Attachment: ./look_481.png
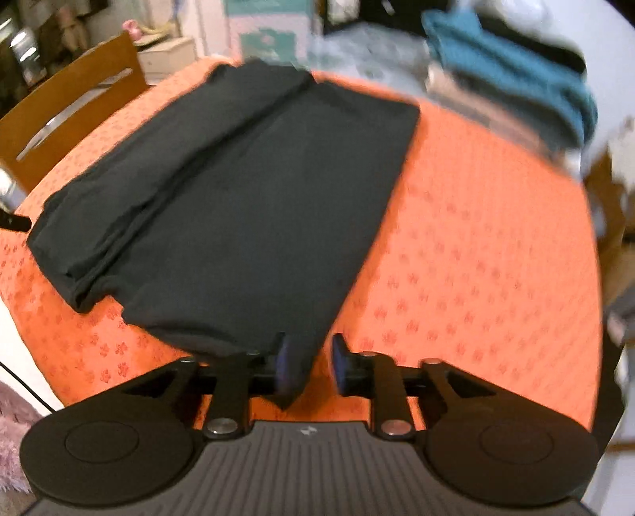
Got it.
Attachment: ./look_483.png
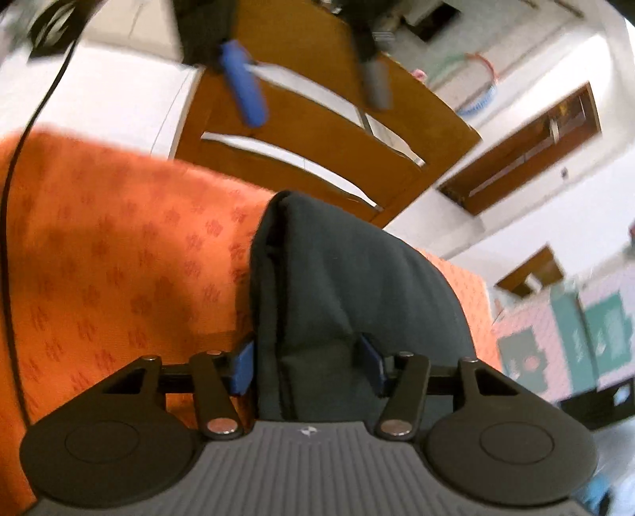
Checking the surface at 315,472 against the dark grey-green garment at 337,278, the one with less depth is the surface at 315,472.
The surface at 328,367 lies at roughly 13.4 centimeters from the camera.
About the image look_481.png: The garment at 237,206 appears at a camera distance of 27.1 centimeters.
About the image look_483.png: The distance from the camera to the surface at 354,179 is 47.0 centimeters.
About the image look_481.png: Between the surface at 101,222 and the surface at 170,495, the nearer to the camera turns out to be the surface at 170,495.
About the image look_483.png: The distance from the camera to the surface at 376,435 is 5.5 centimeters.
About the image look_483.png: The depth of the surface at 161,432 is 5.0 centimeters.
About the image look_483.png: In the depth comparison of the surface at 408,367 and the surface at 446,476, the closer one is the surface at 446,476.
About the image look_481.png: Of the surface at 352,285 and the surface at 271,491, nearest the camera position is the surface at 271,491.
